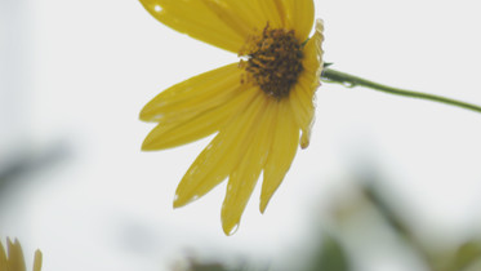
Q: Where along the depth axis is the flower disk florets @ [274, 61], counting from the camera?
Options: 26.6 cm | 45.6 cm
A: 26.6 cm
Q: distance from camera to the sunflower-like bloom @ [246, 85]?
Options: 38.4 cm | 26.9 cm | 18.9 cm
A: 26.9 cm
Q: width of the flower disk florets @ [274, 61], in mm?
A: 15 mm
